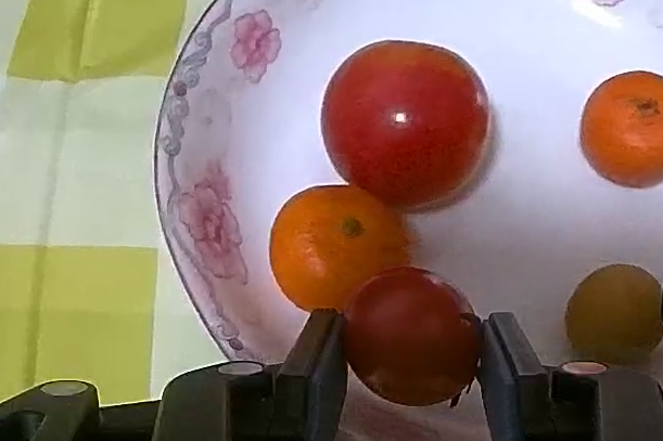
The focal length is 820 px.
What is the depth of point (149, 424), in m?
0.098
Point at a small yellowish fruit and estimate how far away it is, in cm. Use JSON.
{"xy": [613, 313], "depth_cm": 19.1}
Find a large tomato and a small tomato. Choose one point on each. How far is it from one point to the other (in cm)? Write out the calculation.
Large tomato: at (405, 125), depth: about 19.5 cm
Small tomato: at (411, 336), depth: about 14.3 cm
Offset across the image: about 3.9 cm
Depth offset = 19.5 - 14.3 = 5.2 cm
Straight-line distance = sqrt(offset across the image^2 + depth offset^2) = sqrt(3.9^2 + 5.2^2) = 6.5 cm
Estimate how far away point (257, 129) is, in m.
0.218
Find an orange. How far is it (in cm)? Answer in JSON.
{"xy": [637, 128], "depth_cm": 21.6}
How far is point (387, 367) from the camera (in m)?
0.143
